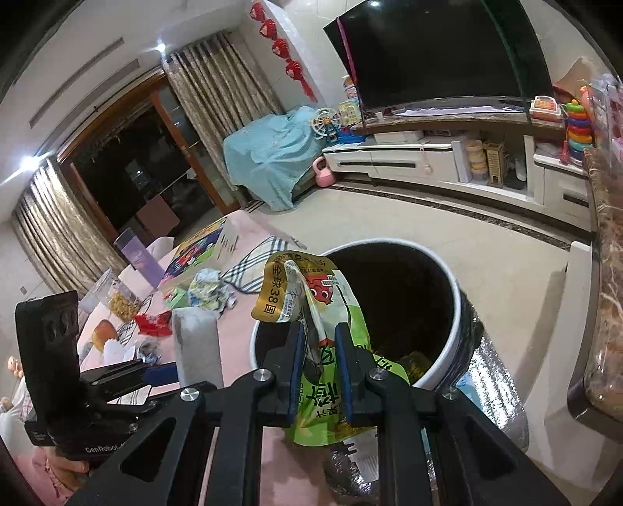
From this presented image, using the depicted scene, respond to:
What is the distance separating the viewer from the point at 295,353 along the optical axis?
0.307 ft

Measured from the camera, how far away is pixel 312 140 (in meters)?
1.751

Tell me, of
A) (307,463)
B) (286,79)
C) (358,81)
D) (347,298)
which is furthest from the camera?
(286,79)

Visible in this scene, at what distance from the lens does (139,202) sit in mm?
2905

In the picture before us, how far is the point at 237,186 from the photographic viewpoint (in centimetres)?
250.3

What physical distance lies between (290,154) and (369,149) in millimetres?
697

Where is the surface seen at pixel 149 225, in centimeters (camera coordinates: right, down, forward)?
(-279.7, -70.6, 325.6)

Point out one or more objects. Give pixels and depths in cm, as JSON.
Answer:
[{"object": "bin", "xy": [456, 304], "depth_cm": 15.9}, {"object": "TV stand", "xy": [428, 156], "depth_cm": 102.5}]

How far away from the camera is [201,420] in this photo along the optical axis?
0.194ft

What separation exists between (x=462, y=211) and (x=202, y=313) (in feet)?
3.932

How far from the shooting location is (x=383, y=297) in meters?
0.300

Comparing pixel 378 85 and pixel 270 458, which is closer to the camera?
pixel 270 458

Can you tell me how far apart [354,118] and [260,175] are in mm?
891

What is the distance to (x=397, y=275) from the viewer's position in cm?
27.0

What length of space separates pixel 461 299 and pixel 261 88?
305.4 centimetres

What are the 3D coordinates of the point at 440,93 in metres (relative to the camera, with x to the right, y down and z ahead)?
(0.632, -0.882, 0.858)

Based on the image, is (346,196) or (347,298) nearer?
(347,298)

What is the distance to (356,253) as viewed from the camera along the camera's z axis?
28.2 cm
